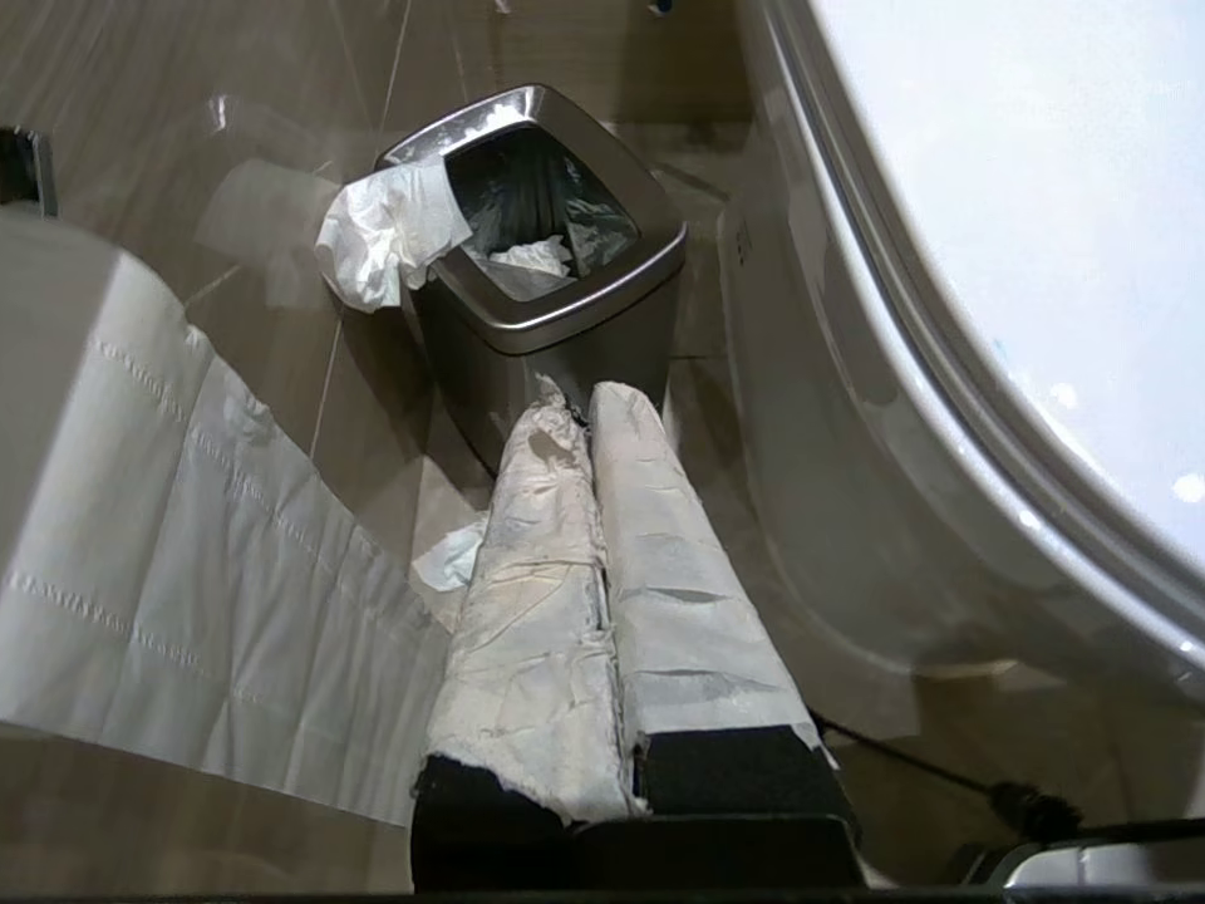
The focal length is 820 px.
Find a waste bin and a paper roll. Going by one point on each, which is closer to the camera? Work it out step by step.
Waste bin: pixel (519, 324), depth ≈ 56.7 cm
Paper roll: pixel (55, 554), depth ≈ 15.6 cm
Comparison: 15.6 < 56.7
Closer to the camera: paper roll
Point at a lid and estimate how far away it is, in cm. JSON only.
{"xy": [1082, 129], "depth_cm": 37.5}
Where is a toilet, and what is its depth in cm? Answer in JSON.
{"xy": [1014, 224], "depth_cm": 35.7}
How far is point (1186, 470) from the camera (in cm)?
30.0
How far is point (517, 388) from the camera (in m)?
0.629
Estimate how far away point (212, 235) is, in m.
0.412
